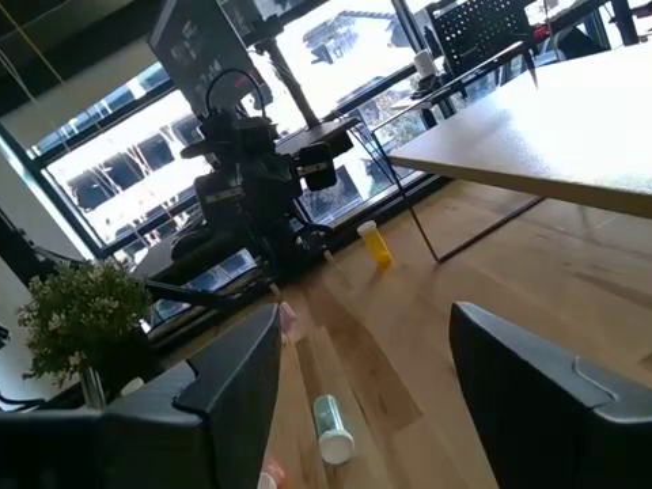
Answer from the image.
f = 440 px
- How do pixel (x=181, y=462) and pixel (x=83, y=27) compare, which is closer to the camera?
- Pretty sure it's pixel (x=181, y=462).
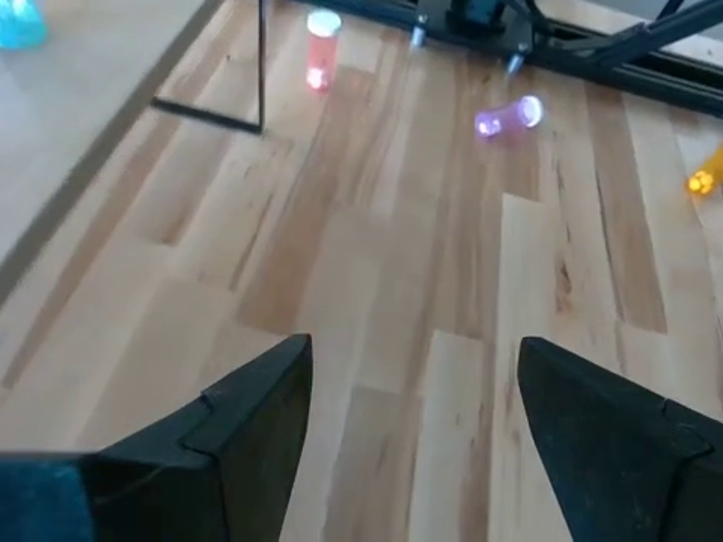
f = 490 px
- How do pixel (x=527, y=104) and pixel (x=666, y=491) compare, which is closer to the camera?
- Pretty sure it's pixel (x=666, y=491).
